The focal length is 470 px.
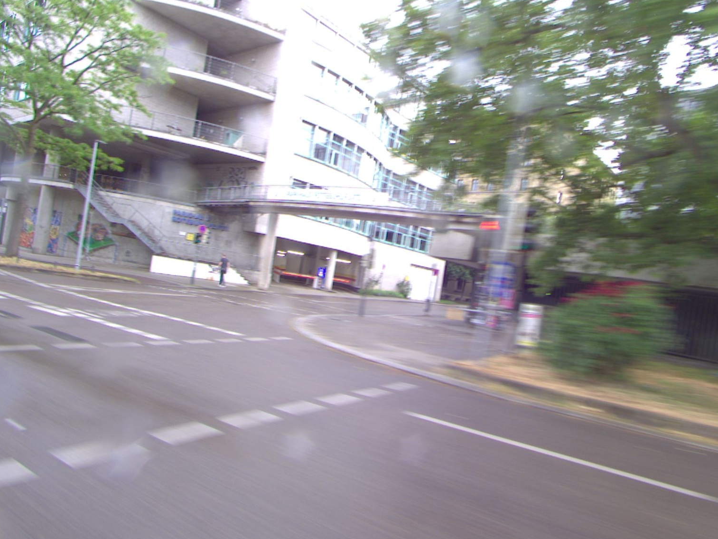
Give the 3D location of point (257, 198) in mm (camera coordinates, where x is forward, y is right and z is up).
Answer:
(33883, -7072, 4797)

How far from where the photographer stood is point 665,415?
6.16 m

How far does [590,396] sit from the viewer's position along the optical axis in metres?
7.07

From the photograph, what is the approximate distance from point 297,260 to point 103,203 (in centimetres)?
2459

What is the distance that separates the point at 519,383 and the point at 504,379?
0.27m

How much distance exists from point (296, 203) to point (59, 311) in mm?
16681

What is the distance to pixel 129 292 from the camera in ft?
58.8

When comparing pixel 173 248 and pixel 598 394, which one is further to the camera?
pixel 173 248

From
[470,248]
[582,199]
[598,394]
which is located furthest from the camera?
[470,248]

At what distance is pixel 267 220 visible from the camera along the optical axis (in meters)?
34.1

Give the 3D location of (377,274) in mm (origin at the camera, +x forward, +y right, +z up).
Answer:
(46103, 1919, -443)

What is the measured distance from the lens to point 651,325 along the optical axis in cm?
750

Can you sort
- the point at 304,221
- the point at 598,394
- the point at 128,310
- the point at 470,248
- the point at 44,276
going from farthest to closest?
the point at 304,221
the point at 470,248
the point at 44,276
the point at 128,310
the point at 598,394

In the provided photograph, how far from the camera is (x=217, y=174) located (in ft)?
124

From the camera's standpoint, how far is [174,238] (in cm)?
3356

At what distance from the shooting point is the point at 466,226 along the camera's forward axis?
19.8 meters

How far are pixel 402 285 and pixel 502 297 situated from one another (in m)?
39.9

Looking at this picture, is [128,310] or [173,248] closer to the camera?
[128,310]

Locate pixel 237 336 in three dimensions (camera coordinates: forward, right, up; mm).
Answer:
(10170, -2555, -1390)

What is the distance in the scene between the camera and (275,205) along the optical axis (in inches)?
1106

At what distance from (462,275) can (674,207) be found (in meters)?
44.0

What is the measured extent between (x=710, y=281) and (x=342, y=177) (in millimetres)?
27178

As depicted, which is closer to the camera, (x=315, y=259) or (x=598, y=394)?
(x=598, y=394)
